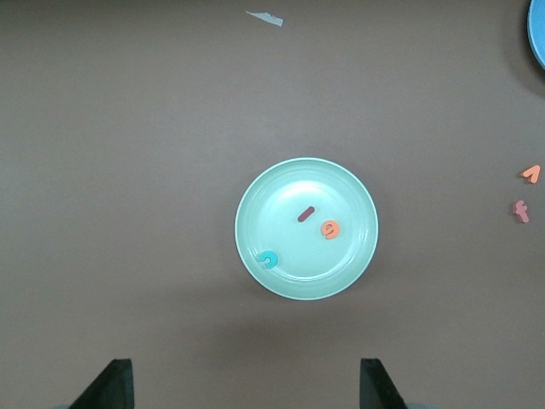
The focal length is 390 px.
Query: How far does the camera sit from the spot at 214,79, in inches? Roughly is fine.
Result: ~22 inches.
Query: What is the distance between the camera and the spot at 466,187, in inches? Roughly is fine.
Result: ~22 inches.
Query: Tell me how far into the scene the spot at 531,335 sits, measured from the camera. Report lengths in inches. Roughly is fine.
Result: ~22 inches.
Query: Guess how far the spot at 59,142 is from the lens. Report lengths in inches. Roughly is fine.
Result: ~22 inches.
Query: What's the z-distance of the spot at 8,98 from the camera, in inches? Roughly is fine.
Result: ~22 inches.
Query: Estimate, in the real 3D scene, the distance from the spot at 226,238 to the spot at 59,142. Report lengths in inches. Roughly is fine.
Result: ~11 inches.
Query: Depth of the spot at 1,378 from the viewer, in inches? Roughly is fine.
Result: ~22 inches.
